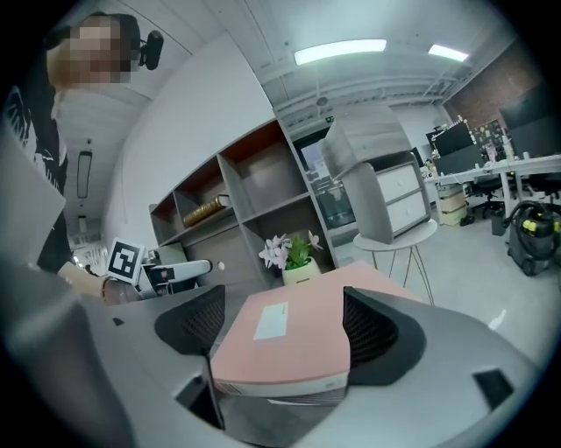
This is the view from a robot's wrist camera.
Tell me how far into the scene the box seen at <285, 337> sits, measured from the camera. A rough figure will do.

16cm

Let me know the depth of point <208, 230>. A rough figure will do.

63cm

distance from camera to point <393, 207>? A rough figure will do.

50cm

